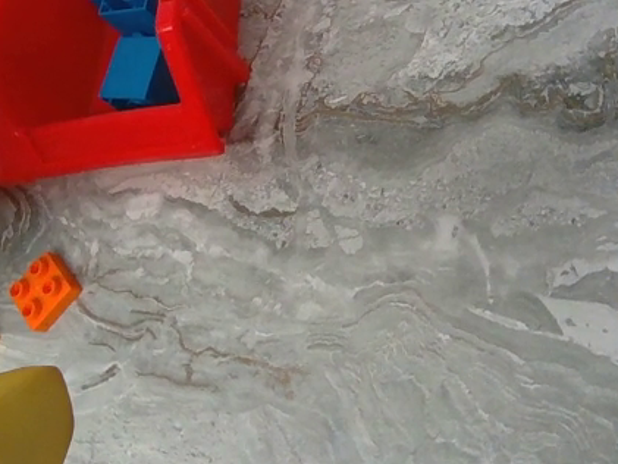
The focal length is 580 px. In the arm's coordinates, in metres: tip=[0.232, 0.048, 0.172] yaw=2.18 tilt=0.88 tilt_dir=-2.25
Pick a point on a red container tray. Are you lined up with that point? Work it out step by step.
Red container tray: at (25, 44)
Going straight down, the gripper lands at: (478, 400)
Error right in the image: about -0.217 m
Error up in the image: about 0.187 m
Image right, in the arm's axes = (cos(yaw), sin(yaw)) = (cos(2.18), sin(2.18)) = (-0.572, 0.820)
Image up, in the arm's axes = (-sin(yaw), cos(yaw)) = (-0.820, -0.572)
Move = error right * image right + error up * image up = -0.217 * (-0.572, 0.820) + 0.187 * (-0.820, -0.572) = (-0.029, -0.285) m
Target = tip + move = (0.232, 0.048) + (-0.029, -0.285) = (0.203, -0.237) m
Distance to move = sqrt((-0.029)^2 + (-0.285)^2) = 0.286 m
Lined up (within 0.02 m)? 0.286 >= 0.02, so no
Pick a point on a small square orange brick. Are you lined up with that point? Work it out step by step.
Small square orange brick: at (44, 291)
Going straight down, the gripper lands at: (478, 400)
Error right in the image: about -0.225 m
Error up in the image: about 0.061 m
Image right, in the arm's axes = (cos(yaw), sin(yaw)) = (cos(2.18), sin(2.18)) = (-0.572, 0.820)
Image up, in the arm's axes = (-sin(yaw), cos(yaw)) = (-0.820, -0.572)
Move = error right * image right + error up * image up = -0.225 * (-0.572, 0.820) + 0.061 * (-0.820, -0.572) = (0.079, -0.219) m
Target = tip + move = (0.232, 0.048) + (0.079, -0.219) = (0.311, -0.171) m
Distance to move = sqrt(0.079^2 + (-0.219)^2) = 0.233 m
Lined up (within 0.02 m)? 0.233 >= 0.02, so no
